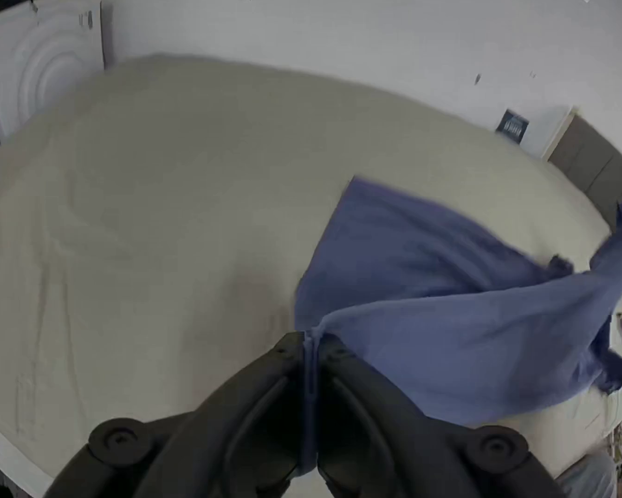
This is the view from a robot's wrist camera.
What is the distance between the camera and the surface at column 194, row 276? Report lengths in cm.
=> 25.5 cm
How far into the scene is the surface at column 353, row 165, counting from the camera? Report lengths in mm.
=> 430 mm
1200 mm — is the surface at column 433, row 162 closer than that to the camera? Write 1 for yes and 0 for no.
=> 1
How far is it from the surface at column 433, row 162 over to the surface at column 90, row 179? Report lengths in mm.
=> 653 mm
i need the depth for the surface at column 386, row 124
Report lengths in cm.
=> 59.7 cm
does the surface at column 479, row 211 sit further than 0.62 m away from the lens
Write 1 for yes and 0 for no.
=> 0
